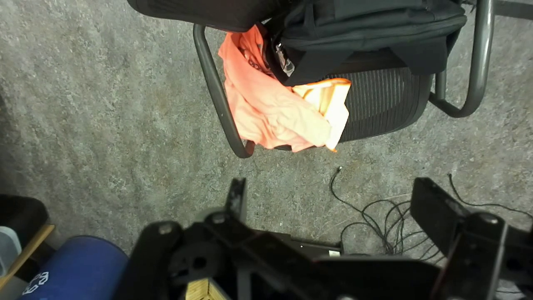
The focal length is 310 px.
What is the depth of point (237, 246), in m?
0.094
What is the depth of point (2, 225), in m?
1.679
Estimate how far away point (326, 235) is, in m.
1.871
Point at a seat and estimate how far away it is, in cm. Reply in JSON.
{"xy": [389, 95], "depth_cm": 89.2}
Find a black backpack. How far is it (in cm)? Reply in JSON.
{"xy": [339, 36], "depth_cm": 43.6}
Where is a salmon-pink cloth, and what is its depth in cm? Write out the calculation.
Position in the image: (278, 120)
Opposite edges: (221, 45), (300, 150)
Size in the image = sqrt((300 - 221)**2 + (150 - 45)**2) = 131 px
Physical size ~ 39.4 cm
Distance from the camera = focal length * physical size / size in the image = 310 * 39.4 / 131 = 93.2 cm
